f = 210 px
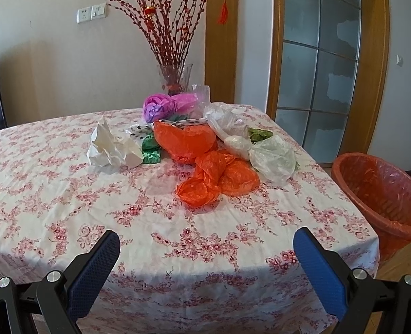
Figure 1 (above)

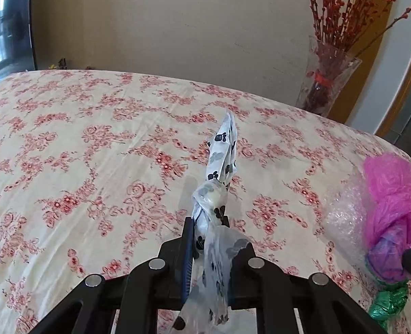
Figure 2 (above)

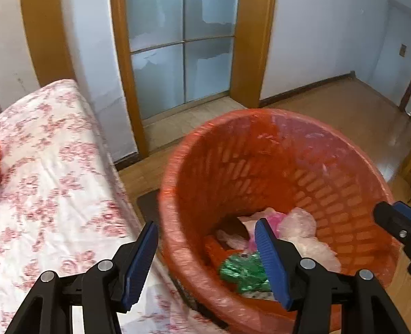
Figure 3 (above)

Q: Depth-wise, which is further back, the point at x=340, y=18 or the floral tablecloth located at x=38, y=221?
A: The point at x=340, y=18
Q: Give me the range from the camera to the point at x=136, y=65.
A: 115.8 cm
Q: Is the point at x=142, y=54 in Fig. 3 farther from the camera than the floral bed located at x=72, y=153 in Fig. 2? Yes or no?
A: Yes
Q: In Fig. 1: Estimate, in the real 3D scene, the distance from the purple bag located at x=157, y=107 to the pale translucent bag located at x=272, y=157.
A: 22.4 cm
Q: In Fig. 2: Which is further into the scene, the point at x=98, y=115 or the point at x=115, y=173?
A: The point at x=98, y=115
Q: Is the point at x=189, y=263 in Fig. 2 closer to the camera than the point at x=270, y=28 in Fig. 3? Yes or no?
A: Yes
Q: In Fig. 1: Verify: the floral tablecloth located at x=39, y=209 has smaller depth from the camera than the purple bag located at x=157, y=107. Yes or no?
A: Yes
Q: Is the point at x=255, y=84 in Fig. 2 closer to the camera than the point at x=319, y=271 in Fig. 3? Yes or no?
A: No
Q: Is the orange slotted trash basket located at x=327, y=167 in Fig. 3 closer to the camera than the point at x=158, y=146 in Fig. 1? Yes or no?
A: Yes
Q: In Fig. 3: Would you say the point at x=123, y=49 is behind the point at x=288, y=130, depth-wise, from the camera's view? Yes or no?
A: Yes
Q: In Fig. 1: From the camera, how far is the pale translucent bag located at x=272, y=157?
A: 34.6 cm
